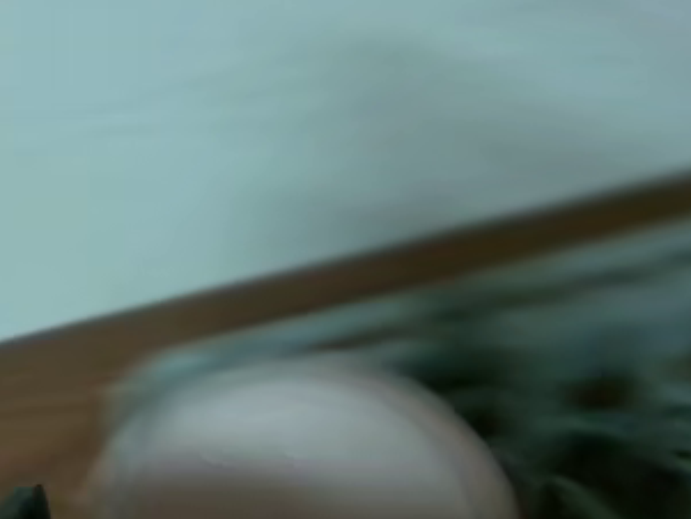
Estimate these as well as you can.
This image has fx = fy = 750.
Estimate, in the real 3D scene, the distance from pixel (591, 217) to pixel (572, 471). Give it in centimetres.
16 centimetres
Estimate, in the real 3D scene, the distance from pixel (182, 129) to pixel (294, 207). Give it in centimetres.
8 centimetres
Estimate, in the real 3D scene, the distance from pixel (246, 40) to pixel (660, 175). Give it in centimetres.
27 centimetres
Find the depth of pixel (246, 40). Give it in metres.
0.33 metres
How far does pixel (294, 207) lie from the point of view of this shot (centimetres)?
41 centimetres
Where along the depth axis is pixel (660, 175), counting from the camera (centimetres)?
46 centimetres
